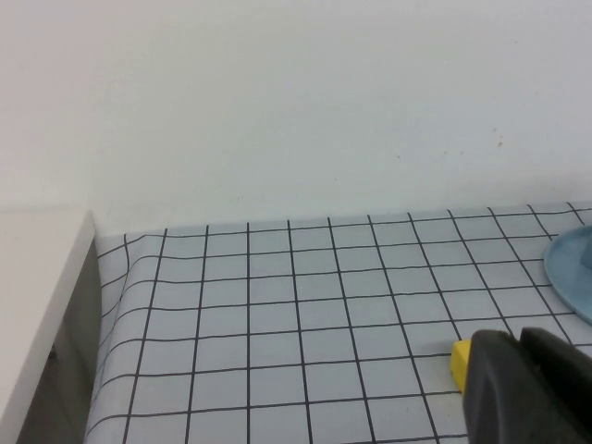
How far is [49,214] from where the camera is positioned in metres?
0.703

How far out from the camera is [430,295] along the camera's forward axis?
2.031 feet

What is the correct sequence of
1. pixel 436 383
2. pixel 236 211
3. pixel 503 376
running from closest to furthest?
pixel 503 376
pixel 436 383
pixel 236 211

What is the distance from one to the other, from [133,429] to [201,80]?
1.180 feet

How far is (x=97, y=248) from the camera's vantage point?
0.730m

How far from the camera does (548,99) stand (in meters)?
0.661

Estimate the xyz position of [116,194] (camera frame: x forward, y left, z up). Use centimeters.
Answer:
(69.9, 22.6, 4.2)

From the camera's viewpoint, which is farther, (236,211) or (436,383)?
(236,211)

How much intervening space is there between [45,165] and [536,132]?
586 mm

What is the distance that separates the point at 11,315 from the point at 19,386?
92 mm

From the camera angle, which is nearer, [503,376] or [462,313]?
[503,376]

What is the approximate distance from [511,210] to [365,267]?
0.237 m

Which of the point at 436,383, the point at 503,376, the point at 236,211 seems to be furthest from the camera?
the point at 236,211

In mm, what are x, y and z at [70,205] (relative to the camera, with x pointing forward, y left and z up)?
(704, 283, 28)

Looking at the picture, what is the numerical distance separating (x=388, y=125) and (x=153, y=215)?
31.7 cm

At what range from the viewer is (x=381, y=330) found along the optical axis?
0.575 metres

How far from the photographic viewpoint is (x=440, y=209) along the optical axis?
29.59 inches

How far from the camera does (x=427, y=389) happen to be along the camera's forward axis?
1.678 feet

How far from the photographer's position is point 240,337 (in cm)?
57.1

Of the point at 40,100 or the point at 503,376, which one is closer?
the point at 503,376

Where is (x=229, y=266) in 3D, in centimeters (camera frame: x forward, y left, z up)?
(66.9, 8.2, -4.6)

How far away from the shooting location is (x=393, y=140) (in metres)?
0.678

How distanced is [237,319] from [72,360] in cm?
30.9
